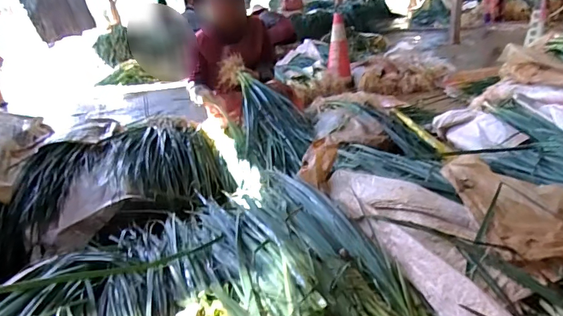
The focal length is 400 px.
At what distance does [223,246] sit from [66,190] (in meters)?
0.65

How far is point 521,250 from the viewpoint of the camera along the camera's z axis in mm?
654

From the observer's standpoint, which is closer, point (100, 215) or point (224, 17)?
point (100, 215)

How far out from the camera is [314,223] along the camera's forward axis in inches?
33.33

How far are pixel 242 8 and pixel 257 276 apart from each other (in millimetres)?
1682

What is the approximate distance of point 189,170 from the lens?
4.405 ft

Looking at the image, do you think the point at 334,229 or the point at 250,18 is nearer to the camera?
the point at 334,229

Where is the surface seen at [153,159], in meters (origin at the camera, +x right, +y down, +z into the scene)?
(-0.413, 0.005, 1.295)

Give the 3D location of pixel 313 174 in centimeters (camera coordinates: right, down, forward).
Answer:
(7.6, 3.8, 95.5)

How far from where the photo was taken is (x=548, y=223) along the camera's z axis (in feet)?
2.27

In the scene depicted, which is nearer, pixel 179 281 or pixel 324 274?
pixel 324 274

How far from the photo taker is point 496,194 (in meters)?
0.77

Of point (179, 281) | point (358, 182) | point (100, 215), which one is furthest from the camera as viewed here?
point (100, 215)

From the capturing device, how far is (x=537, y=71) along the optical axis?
81.12 inches

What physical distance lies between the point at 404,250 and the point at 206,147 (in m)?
0.97

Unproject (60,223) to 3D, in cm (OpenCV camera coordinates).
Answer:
(-63.4, 18.7, 115.6)

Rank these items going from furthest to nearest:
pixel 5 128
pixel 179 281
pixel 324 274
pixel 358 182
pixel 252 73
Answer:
pixel 252 73
pixel 5 128
pixel 358 182
pixel 179 281
pixel 324 274

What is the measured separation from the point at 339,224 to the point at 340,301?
0.22 meters

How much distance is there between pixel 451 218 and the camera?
74.4 centimetres

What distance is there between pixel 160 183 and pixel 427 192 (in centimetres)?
76.4

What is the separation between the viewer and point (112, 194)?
1149 millimetres

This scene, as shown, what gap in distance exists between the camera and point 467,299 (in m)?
0.60

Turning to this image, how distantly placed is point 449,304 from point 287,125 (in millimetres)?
1087
